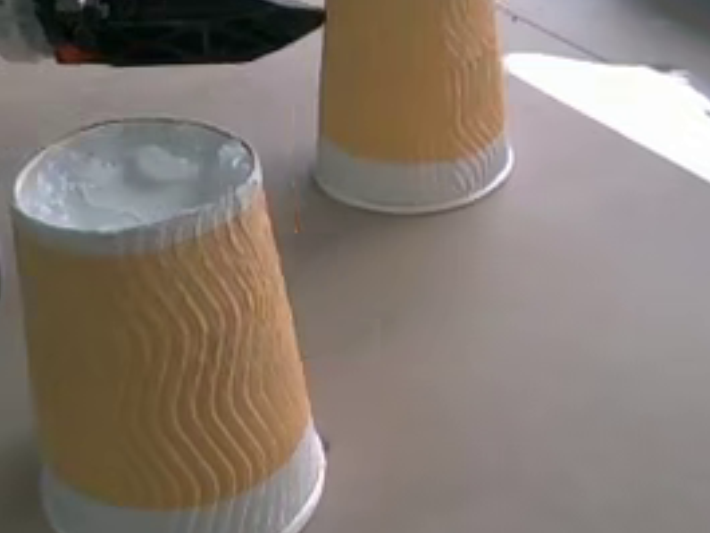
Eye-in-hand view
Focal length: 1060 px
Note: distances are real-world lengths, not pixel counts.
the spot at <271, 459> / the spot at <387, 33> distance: 0.155m
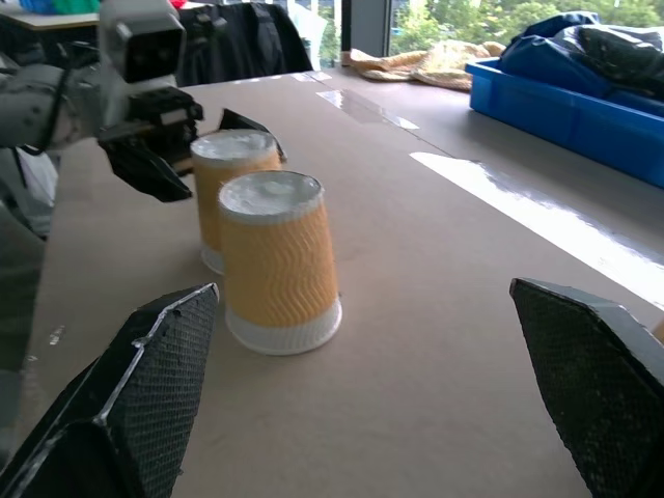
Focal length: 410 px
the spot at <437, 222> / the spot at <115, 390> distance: 0.319m
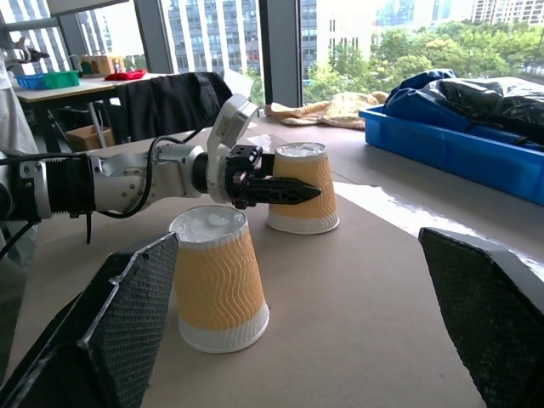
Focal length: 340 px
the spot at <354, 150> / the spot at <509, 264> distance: 0.564m
